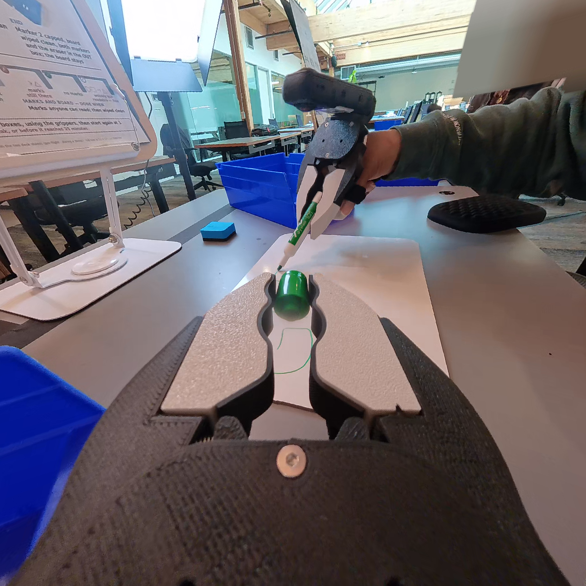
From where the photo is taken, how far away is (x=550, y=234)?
6.605ft

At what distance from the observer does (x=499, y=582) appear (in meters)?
0.04

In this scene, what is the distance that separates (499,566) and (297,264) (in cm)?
33.4

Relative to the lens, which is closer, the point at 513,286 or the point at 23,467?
the point at 23,467

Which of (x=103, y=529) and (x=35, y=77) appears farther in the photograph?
(x=35, y=77)

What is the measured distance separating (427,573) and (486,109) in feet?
1.53

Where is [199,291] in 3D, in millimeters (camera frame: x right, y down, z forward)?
(-121, -3, 319)

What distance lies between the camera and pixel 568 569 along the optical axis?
0.359 feet

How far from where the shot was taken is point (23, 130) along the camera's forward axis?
10.41 inches

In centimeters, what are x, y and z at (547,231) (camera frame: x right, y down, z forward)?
(212.1, -51.3, 205.2)

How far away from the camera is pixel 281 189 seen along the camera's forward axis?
0.44 m

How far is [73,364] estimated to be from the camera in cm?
23.0

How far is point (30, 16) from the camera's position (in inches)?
11.18

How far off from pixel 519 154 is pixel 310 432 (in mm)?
429

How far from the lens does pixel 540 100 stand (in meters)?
0.31

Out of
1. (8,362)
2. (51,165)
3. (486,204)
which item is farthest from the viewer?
(486,204)

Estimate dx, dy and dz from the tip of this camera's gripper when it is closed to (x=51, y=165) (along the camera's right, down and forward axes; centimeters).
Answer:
(-27.1, -13.4, 13.2)

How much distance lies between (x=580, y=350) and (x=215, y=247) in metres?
0.46

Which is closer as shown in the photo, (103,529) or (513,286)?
(103,529)

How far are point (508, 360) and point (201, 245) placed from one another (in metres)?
0.45

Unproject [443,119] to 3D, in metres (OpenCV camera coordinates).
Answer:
(0.196, -0.226, 0.320)

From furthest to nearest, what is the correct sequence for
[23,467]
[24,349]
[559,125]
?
[559,125]
[24,349]
[23,467]

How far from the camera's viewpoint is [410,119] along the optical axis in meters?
2.75

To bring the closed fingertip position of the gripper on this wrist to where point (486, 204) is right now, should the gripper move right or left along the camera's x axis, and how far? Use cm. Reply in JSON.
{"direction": "right", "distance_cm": 35.9}

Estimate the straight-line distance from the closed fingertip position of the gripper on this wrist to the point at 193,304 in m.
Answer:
0.20

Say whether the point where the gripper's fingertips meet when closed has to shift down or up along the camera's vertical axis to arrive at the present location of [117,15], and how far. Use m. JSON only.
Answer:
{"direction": "up", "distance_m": 0.526}

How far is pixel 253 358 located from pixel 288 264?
288 millimetres
